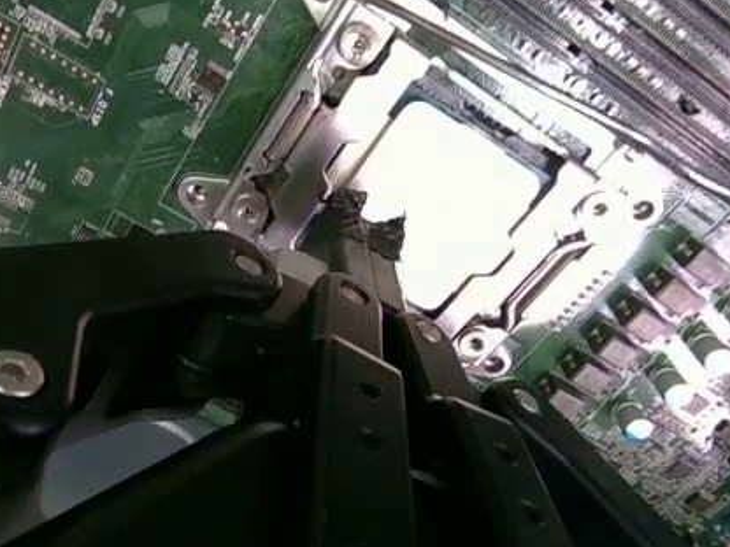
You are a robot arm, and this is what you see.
1. Depth estimate for point [211, 279], please. Give it in millimeters.
102
2. Depth estimate for point [293, 430], please. Give it in millimeters.
88
3. Find the depth of point [364, 197]. Give it in millimeters.
163
4. So how far away from us is point [195, 97] in this picture in millimeters?
157
5. Between point [715, 307] and point [7, 107], what's closest to the camera?
point [7, 107]
6. How far does the camera sit from point [409, 123] in millimeters?
156
